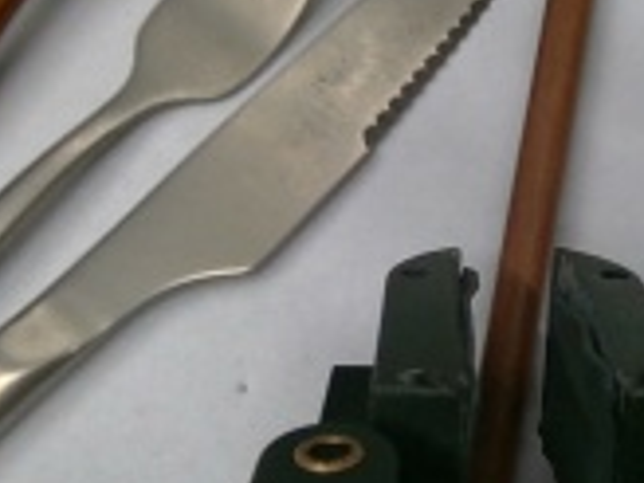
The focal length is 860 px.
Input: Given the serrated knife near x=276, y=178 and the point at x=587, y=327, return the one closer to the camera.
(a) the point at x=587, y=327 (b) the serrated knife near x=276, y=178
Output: a
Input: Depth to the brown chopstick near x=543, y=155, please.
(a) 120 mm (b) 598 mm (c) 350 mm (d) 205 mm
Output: a
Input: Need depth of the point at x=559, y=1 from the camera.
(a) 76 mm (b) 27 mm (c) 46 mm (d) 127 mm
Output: d
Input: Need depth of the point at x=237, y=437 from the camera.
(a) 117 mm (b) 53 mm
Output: a
